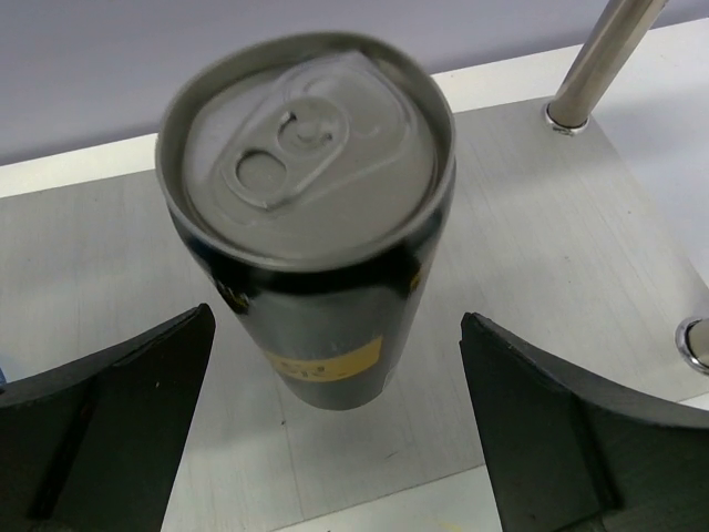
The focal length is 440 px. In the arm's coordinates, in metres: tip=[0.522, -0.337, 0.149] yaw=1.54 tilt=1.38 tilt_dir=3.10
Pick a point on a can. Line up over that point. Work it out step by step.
Can: at (306, 160)
Where the gripper would land: (335, 320)
Gap right in the image ≈ -0.007 m
Gap up in the image ≈ -0.002 m
Image right, in the arm's axes = (cos(yaw), sin(yaw)) = (cos(1.54), sin(1.54)) = (0.031, 1.000)
Image up, in the arm's axes = (-sin(yaw), cos(yaw)) = (-1.000, 0.031)
Move = gap right × image right + gap up × image up = -0.007 × (0.031, 1.000) + (-0.002) × (-1.000, 0.031) = (0.002, -0.007) m
Target = tip + move = (0.522, -0.337) + (0.002, -0.007) = (0.524, -0.344) m
Distance to move = √(0.002² + (-0.007)²) = 0.007 m
Lined up to begin with (within 0.02 m)? 0.007 < 0.02, so yes
